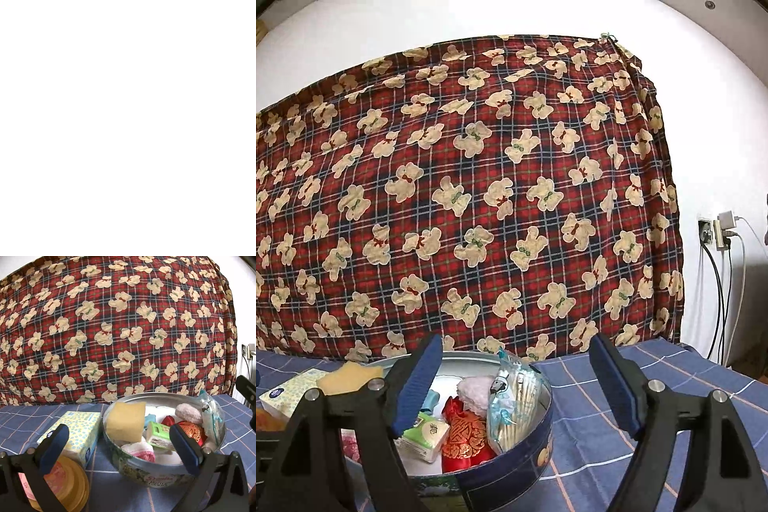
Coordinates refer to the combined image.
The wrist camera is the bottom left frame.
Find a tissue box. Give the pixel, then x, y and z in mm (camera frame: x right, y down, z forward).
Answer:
(77, 433), at (-90, 87, 188)

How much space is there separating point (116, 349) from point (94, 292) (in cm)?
22.2

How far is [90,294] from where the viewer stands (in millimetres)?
307

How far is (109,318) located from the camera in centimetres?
34.4

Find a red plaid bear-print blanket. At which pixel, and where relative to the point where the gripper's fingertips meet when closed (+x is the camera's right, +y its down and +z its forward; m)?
(102, 330), offset (-0.068, -0.214, 0.226)

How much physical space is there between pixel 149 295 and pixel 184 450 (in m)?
0.45

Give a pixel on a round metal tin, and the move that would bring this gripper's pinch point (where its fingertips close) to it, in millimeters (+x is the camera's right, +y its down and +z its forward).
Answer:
[162,474], offset (56, 70, -12)

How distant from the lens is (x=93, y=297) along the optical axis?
311 millimetres

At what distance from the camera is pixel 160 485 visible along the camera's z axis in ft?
0.41

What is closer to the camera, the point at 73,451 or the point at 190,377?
the point at 73,451

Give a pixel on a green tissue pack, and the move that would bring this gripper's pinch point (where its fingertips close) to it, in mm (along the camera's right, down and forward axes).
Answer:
(158, 435), offset (59, 37, 42)

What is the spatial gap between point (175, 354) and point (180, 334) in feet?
0.28

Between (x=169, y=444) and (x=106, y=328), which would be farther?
(x=106, y=328)

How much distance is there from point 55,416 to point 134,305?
0.45m

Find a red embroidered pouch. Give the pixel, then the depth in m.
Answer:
[191,430], 0.203 m

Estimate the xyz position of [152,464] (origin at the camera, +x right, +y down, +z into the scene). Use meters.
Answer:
(0.030, 0.092, 0.116)

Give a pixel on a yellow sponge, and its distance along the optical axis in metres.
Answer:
(125, 422), 0.170 metres

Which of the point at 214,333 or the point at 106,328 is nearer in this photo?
the point at 106,328

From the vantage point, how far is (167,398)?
1.193 feet

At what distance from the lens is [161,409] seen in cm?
35.8

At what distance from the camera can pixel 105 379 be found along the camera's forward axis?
407 millimetres

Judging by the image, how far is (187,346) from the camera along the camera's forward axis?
426 mm

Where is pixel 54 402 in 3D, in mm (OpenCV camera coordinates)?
(-291, 72, 406)
